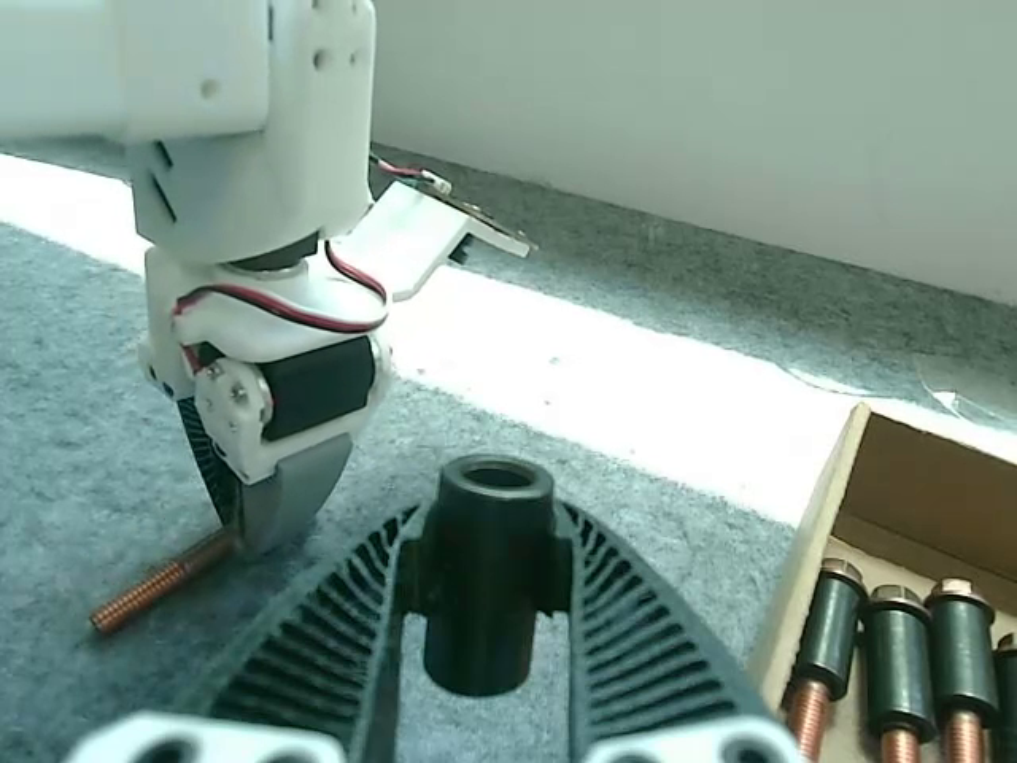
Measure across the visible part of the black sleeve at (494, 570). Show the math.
True span: about 4.1 cm
Opposite edges: (479, 696), (508, 456)
Span in pixels = sqrt((508 - 479)^2 + (696 - 456)^2) = 242 px
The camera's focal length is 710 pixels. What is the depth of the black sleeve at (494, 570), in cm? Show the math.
Depth = focal length * true span / span in pixels = 710 * 4.1 / 242 = 12.0 cm
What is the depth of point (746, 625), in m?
0.240
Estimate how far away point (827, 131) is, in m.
0.404
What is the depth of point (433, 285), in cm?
38.2
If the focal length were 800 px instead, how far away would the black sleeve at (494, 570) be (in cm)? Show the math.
Depth = focal length * true span / span in pixels = 800 * 4.1 / 242 = 13.6 cm
